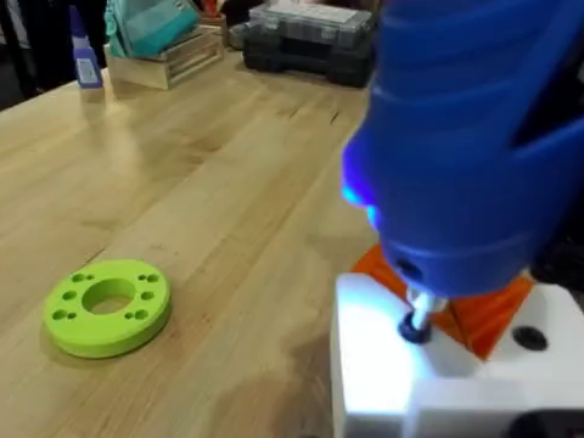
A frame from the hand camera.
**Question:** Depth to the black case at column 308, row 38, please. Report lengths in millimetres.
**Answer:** 777 mm

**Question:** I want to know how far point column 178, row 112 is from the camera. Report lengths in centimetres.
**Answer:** 66.7 cm

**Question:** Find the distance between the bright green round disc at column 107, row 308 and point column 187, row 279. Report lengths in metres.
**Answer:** 0.068 m

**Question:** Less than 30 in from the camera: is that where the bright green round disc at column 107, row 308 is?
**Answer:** yes

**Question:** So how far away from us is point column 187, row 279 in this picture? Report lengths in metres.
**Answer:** 0.395 m

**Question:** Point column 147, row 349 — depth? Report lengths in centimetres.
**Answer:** 33.5 cm

